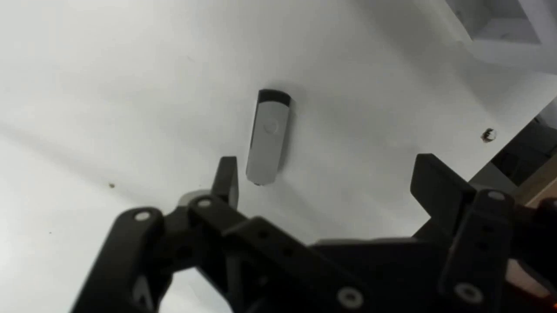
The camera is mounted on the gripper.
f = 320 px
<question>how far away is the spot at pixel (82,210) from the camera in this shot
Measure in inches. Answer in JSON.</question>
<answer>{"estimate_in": 7.2}</answer>
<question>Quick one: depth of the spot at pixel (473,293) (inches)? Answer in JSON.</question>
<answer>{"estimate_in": 2.7}</answer>
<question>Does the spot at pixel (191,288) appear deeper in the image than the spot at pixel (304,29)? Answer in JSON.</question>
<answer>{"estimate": true}</answer>
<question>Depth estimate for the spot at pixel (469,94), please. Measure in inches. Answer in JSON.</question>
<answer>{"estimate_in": 7.6}</answer>
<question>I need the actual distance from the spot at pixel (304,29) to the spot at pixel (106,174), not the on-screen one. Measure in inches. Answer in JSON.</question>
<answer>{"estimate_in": 5.2}</answer>
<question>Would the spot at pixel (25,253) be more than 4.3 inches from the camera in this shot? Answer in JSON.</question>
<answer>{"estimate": true}</answer>
